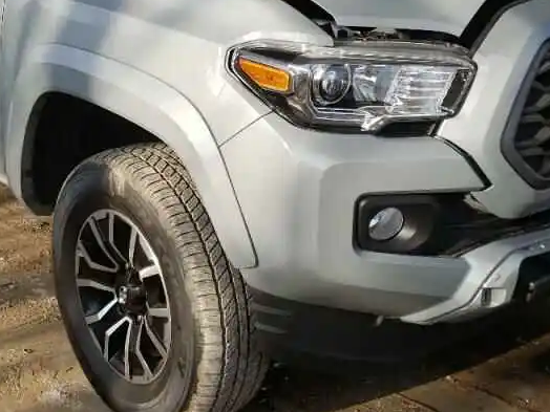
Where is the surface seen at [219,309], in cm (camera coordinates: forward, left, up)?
(259, 14, -26)

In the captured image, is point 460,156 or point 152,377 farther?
point 152,377

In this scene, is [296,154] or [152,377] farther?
[152,377]

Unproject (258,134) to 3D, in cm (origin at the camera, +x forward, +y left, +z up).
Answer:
(236, 4, 17)

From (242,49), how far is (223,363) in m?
0.81

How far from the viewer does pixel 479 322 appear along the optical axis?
2.67m

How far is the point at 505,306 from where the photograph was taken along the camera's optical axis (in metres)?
2.46

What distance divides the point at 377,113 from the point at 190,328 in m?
0.75

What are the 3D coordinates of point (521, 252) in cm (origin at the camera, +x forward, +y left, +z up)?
(243, -57, -10)

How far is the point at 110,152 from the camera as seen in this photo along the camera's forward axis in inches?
111

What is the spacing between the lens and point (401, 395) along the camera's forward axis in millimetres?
3274

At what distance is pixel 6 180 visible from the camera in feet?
10.9

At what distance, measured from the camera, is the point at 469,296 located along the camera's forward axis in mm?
2419

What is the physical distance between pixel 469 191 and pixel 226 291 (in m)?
0.65

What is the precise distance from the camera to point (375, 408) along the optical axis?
10.5ft

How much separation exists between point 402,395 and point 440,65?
1.28 meters

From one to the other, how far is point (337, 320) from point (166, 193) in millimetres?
539

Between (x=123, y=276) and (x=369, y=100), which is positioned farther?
(x=123, y=276)

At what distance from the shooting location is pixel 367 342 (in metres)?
2.54

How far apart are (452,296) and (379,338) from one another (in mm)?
226

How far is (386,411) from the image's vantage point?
3.18 meters
